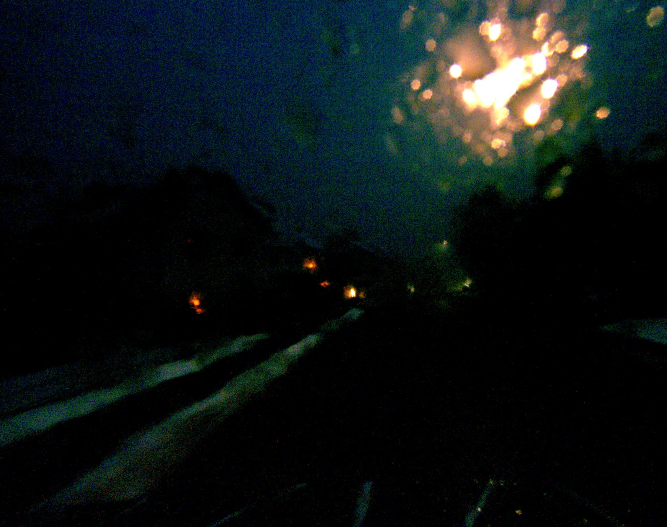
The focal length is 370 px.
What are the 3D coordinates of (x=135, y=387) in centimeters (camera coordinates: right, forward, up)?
(-335, 647, -214)

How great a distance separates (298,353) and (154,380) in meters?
3.59

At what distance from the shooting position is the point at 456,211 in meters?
44.6

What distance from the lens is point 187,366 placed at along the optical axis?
26.6 ft

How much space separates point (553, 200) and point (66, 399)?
31.7 meters

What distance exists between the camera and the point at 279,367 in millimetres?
7870

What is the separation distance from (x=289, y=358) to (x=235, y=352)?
194 cm

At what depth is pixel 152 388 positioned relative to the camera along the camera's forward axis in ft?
21.5

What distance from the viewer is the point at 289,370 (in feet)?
25.6

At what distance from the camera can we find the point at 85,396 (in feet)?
19.7

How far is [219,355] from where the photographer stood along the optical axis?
934 cm

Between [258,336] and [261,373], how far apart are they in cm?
544

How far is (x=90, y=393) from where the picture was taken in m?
5.84

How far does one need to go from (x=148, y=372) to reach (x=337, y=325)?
924 cm

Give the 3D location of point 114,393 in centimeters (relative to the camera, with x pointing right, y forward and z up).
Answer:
(-356, 624, -214)

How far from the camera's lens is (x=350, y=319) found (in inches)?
741

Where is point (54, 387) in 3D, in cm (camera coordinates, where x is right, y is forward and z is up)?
(-555, 776, -252)
